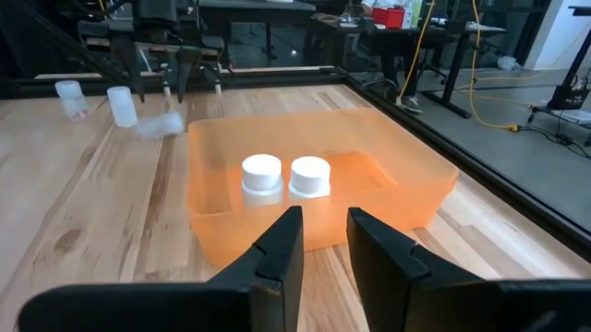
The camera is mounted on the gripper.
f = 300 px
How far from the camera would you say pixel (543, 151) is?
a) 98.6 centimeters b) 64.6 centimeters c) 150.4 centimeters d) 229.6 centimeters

d

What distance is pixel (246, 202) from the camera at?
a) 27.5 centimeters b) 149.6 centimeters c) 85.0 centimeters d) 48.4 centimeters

a

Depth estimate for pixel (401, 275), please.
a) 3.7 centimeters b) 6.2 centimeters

b

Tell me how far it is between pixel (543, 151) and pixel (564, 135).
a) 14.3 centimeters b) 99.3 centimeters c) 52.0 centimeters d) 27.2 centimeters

c

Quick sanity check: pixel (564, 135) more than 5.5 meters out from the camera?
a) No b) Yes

a

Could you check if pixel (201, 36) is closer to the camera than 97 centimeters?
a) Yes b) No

a

